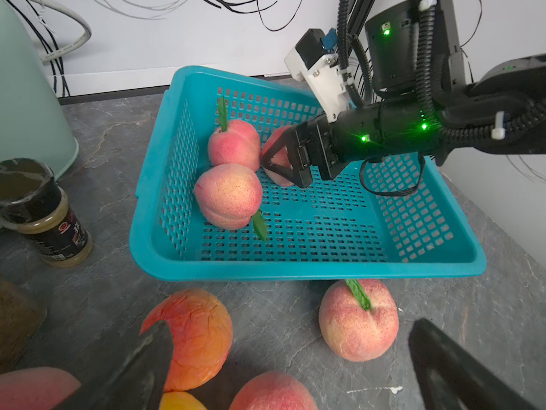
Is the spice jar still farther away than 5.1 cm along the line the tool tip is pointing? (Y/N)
Y
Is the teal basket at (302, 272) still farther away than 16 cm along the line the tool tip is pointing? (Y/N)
N
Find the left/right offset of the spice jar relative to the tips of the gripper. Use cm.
left: 18.4
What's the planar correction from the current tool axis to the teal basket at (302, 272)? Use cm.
right: 1.0; down: 5.9
